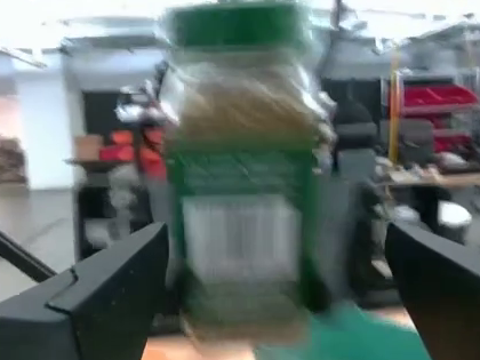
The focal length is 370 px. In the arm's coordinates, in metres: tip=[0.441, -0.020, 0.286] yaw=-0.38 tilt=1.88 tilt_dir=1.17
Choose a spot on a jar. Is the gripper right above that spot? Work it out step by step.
Jar: pixel (239, 196)
Where the gripper would land: (276, 235)
Error right in the image ~ -0.010 m
Error up in the image ~ 0.001 m
Image right, in the arm's axes = (cos(yaw), sin(yaw)) = (cos(-0.38), sin(-0.38)) = (0.929, -0.371)
Image up, in the arm's axes = (-sin(yaw), cos(yaw)) = (0.371, 0.929)
Move = error right * image right + error up * image up = -0.010 * (0.929, -0.371) + 0.001 * (0.371, 0.929) = (-0.009, 0.005) m
Goal = tip + move = (0.441, -0.020) + (-0.009, 0.005) = (0.432, -0.015) m
Distance to move = sqrt((-0.009)**2 + 0.005**2) = 0.010 m
Lined up (within 0.02 m)? 0.010 < 0.02, so yes
